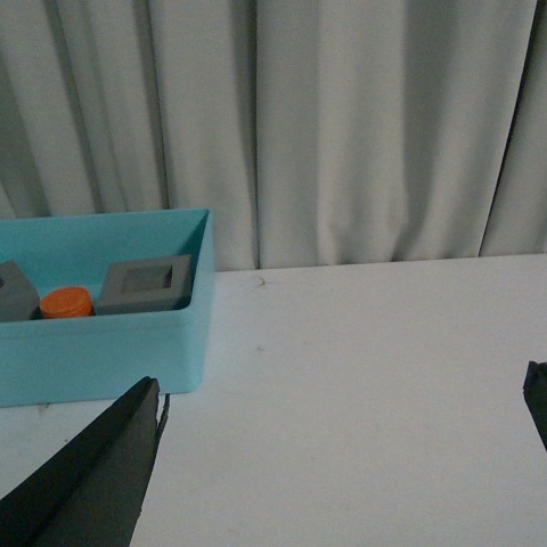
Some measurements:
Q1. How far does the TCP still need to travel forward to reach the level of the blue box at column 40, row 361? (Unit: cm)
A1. 23.3 centimetres along the approach axis.

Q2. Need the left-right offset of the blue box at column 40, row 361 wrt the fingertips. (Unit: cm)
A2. About 22.9 centimetres to the left, I think.

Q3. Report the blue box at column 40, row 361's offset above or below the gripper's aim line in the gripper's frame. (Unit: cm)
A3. Shift 19.5 centimetres down.

